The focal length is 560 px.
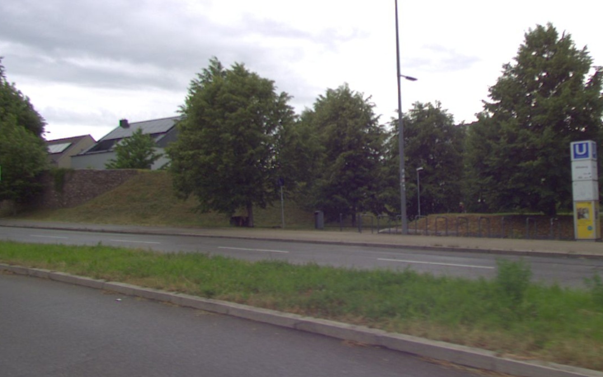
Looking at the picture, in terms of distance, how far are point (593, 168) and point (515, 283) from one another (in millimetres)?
13111

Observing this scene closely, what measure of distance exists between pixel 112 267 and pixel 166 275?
192 centimetres

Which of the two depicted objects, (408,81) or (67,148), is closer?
(408,81)

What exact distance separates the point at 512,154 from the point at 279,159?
1120 cm

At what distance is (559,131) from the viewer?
73.5 feet

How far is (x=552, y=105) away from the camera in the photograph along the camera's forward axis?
69.6 feet

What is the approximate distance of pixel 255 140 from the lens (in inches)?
1093

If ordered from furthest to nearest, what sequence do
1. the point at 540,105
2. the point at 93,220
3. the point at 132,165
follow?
the point at 132,165 → the point at 93,220 → the point at 540,105

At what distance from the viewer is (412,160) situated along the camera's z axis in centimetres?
3934

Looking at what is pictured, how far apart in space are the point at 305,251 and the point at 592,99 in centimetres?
1332

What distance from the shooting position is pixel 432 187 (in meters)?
37.7

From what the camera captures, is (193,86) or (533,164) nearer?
(533,164)

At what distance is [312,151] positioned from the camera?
31148 millimetres

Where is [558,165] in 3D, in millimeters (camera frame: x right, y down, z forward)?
(10534, -900, 21855)

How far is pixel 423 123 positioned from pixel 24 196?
97.8 feet

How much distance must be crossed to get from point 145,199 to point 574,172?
2752 cm

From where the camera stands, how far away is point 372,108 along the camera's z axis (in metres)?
34.7

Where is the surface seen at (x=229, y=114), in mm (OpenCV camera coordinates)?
(-3510, -3560, 28238)

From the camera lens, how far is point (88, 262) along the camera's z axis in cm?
1231

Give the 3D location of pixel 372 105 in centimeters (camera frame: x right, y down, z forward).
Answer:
(467, -522, 3586)

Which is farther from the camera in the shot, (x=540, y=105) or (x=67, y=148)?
(x=67, y=148)

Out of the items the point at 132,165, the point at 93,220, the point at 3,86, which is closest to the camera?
the point at 3,86

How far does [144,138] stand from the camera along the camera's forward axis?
157ft
